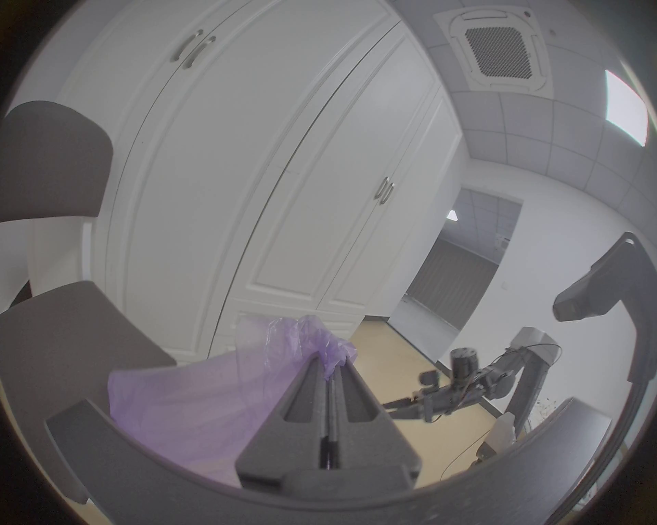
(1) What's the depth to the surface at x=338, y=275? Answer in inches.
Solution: 30.7in
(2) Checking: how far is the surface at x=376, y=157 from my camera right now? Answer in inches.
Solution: 23.7in
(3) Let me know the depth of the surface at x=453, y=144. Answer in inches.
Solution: 31.8in
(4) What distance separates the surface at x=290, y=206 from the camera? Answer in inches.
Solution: 20.8in
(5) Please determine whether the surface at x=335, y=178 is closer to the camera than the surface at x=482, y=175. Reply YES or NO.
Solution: YES
